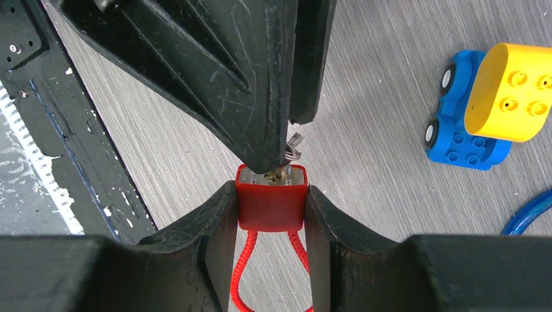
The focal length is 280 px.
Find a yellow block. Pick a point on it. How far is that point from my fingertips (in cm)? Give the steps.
Where the fingertips would meet: pixel (271, 188), depth ≈ 14.9 cm
Yellow block: pixel (510, 97), depth ≈ 17.7 cm
Ahead = object depth - fingertip depth = 17.7 - 14.9 = 2.8 cm
Right of the fingertips ≈ 15.1 cm
Down from the fingertips ≈ -5.5 cm
Total distance = √(ahead² + right² + down²) = √(2.8² + 15.1² + (-5.5)²) = 16.3 cm
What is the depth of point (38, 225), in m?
0.392
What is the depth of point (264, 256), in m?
0.331
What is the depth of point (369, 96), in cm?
26.8
